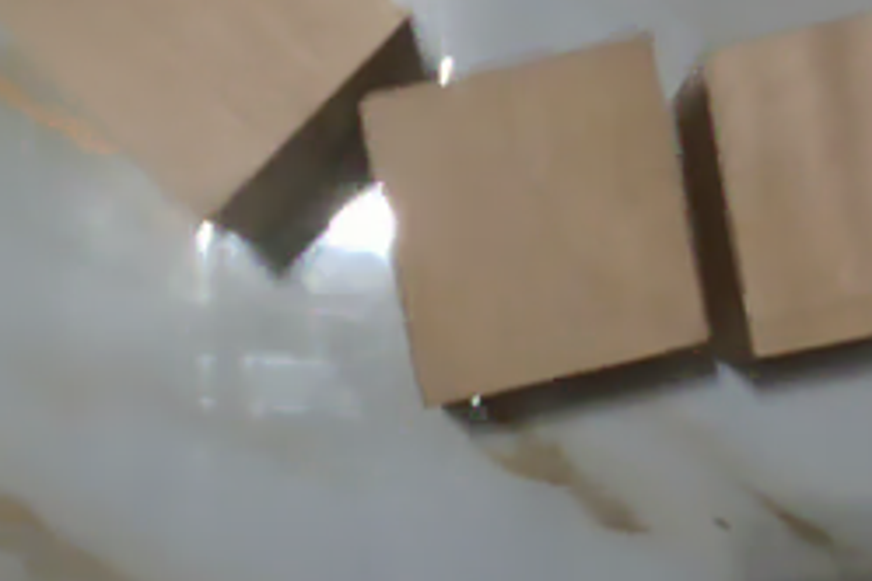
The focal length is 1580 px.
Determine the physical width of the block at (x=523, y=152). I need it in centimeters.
5.7 cm.
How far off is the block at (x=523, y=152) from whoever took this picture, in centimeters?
30.4 cm.
